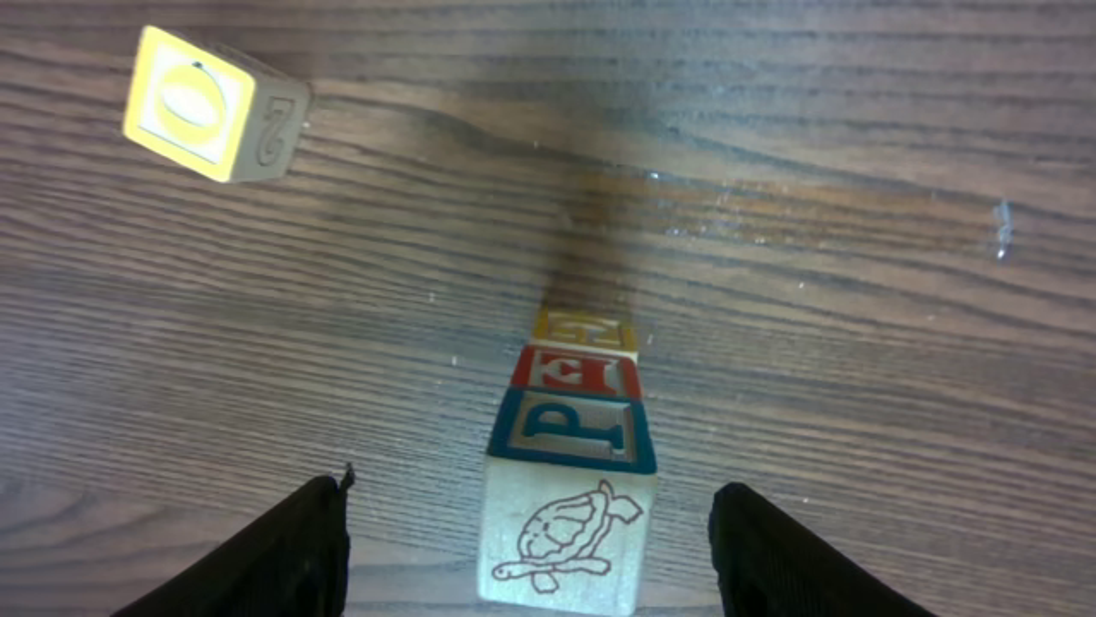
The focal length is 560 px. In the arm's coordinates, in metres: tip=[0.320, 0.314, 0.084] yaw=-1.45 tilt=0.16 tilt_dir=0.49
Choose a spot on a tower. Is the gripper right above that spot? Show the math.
Tower: pixel (571, 463)
Where the gripper would land: (541, 510)
Offset right in the image ≈ 0.005 m
Offset up in the image ≈ 0.009 m
Image right, in the arm's axes = (cos(yaw), sin(yaw)) = (cos(-1.45), sin(-1.45)) = (0.121, -0.993)
Image up, in the arm's axes = (-sin(yaw), cos(yaw)) = (0.993, 0.121)
Move = offset right * image right + offset up * image up = 0.005 * (0.121, -0.993) + 0.009 * (0.993, 0.121) = (0.010, -0.004) m
Target = tip + move = (0.320, 0.314) + (0.010, -0.004) = (0.330, 0.310) m
Length of the move = sqrt(0.010^2 + (-0.004)^2) = 0.011 m
Lined up (within 0.02 m)? 0.011 < 0.02, so yes
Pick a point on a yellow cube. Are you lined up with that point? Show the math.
Yellow cube: pixel (584, 323)
Where the gripper would land: (541, 510)
Offset right in the image ≈ 0.008 m
Offset up in the image ≈ 0.008 m
Image right, in the arm's axes = (cos(yaw), sin(yaw)) = (cos(-1.45), sin(-1.45)) = (0.121, -0.993)
Image up, in the arm's axes = (-sin(yaw), cos(yaw)) = (0.993, 0.121)
Move = offset right * image right + offset up * image up = 0.008 * (0.121, -0.993) + 0.008 * (0.993, 0.121) = (0.009, -0.007) m
Target = tip + move = (0.320, 0.314) + (0.009, -0.007) = (0.329, 0.307) m
Length of the move = sqrt(0.009^2 + (-0.007)^2) = 0.011 m
Lined up (within 0.02 m)? 0.011 < 0.02, so yes
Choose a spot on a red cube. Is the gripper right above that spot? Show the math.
Red cube: pixel (579, 371)
Where the gripper would land: (541, 510)
Offset right in the image ≈ 0.006 m
Offset up in the image ≈ 0.008 m
Image right, in the arm's axes = (cos(yaw), sin(yaw)) = (cos(-1.45), sin(-1.45)) = (0.121, -0.993)
Image up, in the arm's axes = (-sin(yaw), cos(yaw)) = (0.993, 0.121)
Move = offset right * image right + offset up * image up = 0.006 * (0.121, -0.993) + 0.008 * (0.993, 0.121) = (0.009, -0.005) m
Target = tip + move = (0.320, 0.314) + (0.009, -0.005) = (0.329, 0.309) m
Length of the move = sqrt(0.009^2 + (-0.005)^2) = 0.010 m
Lined up (within 0.02 m)? 0.010 < 0.02, so yes
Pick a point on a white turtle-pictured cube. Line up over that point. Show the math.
White turtle-pictured cube: pixel (571, 547)
Where the gripper would land: (541, 510)
Offset right in the image ≈ 0.005 m
Offset up in the image ≈ -0.007 m
Image right, in the arm's axes = (cos(yaw), sin(yaw)) = (cos(-1.45), sin(-1.45)) = (0.121, -0.993)
Image up, in the arm's axes = (-sin(yaw), cos(yaw)) = (0.993, 0.121)
Move = offset right * image right + offset up * image up = 0.005 * (0.121, -0.993) + (-0.007) * (0.993, 0.121) = (-0.006, -0.006) m
Target = tip + move = (0.320, 0.314) + (-0.006, -0.006) = (0.314, 0.308) m
Length of the move = sqrt((-0.006)^2 + (-0.006)^2) = 0.008 m
Already lined up (within 0.02 m)? 0.008 < 0.02, so yes
